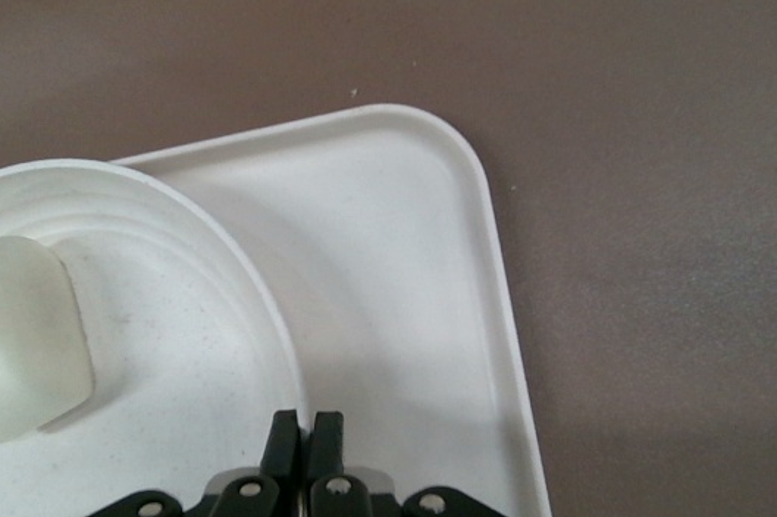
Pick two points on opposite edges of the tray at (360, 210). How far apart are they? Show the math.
Physical span: about 13.9 cm
Edge pixels: (272, 126), (544, 484)
Span in the image = sqrt((544 - 272)^2 + (484 - 126)^2) = 450 px
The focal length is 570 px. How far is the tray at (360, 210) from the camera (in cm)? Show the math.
Distance = focal length * physical span / span in the image = 570 * 13.9 / 450 = 17.6 cm
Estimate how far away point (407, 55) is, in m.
0.203
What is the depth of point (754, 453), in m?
0.158
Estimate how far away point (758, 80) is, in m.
0.178
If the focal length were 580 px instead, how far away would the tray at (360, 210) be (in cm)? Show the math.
Distance = focal length * physical span / span in the image = 580 * 13.9 / 450 = 17.9 cm
